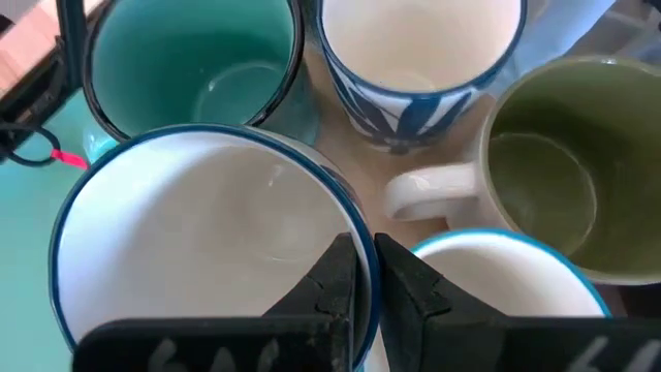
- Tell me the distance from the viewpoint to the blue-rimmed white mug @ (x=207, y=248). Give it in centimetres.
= 13.6
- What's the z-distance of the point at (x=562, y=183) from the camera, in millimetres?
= 216
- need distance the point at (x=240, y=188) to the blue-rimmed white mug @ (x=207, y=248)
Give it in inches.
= 1.1
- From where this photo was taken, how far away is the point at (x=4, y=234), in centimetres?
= 42.2
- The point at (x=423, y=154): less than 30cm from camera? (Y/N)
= Y.
